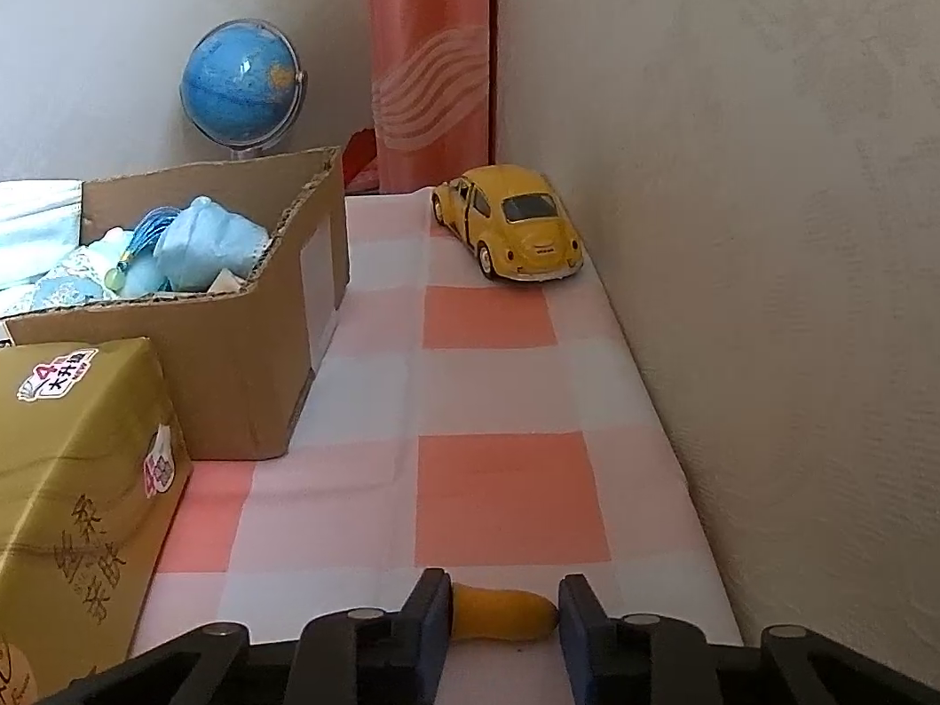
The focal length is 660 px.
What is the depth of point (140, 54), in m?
0.93
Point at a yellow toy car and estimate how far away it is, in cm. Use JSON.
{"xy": [515, 235], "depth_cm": 30.2}
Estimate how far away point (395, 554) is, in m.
0.18
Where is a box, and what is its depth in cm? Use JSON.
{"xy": [209, 350], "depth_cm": 18.0}
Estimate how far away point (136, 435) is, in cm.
16.4
